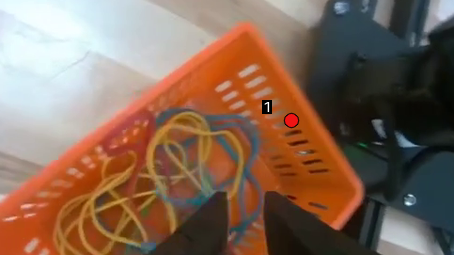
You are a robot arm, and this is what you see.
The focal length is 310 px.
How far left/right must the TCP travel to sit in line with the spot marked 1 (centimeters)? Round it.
Right 3 cm

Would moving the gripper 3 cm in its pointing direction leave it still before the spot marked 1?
Yes

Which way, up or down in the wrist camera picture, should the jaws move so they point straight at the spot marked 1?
Up

